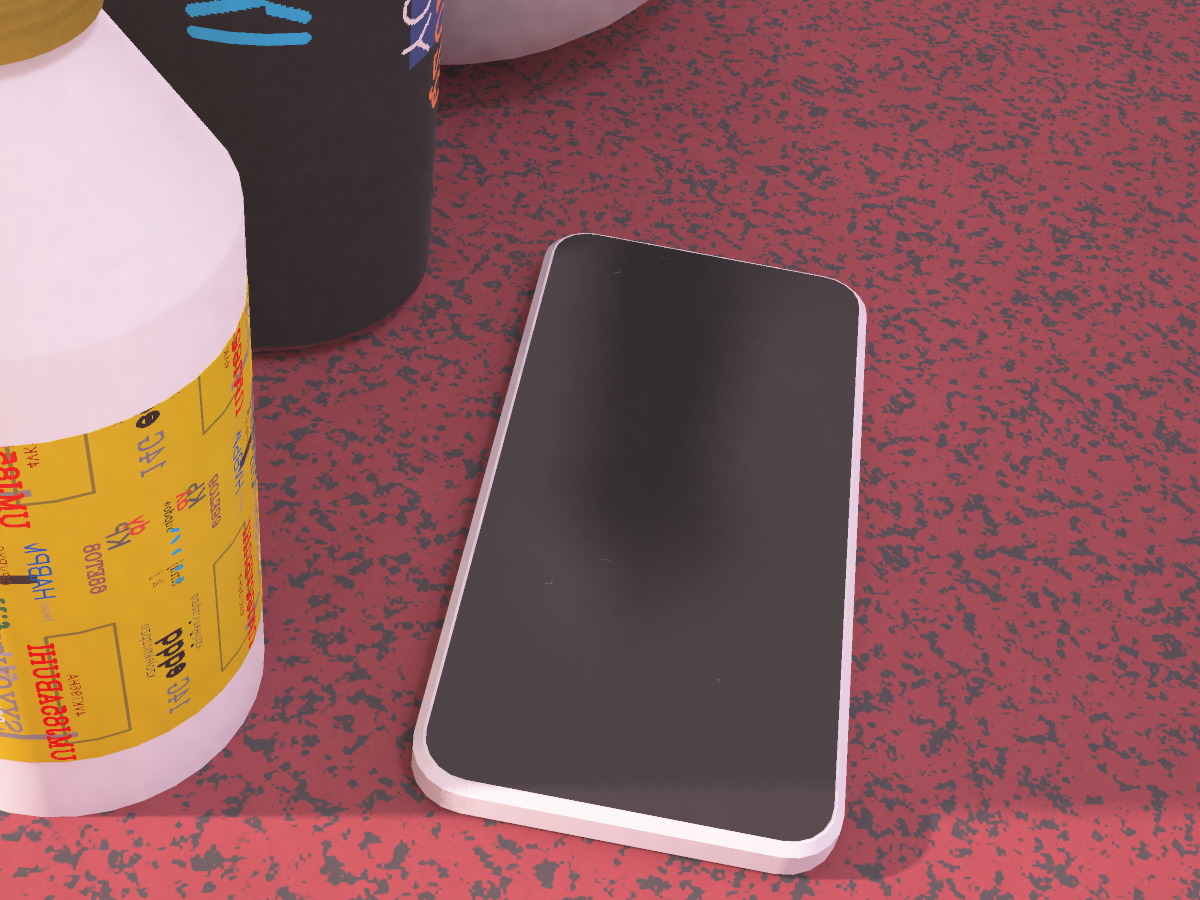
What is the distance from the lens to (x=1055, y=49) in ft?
1.455

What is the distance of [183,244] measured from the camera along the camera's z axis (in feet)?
0.629

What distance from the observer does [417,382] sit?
0.323m

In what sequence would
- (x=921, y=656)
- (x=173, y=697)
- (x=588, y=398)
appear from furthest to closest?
(x=588, y=398) → (x=921, y=656) → (x=173, y=697)

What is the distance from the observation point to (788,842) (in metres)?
0.250

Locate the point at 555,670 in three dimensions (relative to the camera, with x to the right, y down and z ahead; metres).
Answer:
(-0.007, 0.036, 0.267)

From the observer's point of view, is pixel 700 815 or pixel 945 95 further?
pixel 945 95

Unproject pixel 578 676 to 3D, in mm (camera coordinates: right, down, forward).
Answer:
(-4, 37, 267)

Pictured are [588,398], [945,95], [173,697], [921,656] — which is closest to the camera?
[173,697]

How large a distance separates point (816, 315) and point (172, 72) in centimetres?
13.9

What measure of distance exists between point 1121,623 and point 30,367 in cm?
20.3

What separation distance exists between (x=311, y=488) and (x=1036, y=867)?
5.62 inches

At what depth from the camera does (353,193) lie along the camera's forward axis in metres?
0.298

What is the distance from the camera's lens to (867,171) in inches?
15.44

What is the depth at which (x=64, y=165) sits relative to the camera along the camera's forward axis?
0.179m

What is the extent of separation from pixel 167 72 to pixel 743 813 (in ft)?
0.510

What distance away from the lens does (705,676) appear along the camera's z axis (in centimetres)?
27.0

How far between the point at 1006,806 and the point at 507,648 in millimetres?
87

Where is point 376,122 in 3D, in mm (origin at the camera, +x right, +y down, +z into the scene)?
(-40, -59, 291)

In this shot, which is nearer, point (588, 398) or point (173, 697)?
point (173, 697)

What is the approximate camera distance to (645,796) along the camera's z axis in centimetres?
25.3

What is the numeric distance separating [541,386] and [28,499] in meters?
0.132
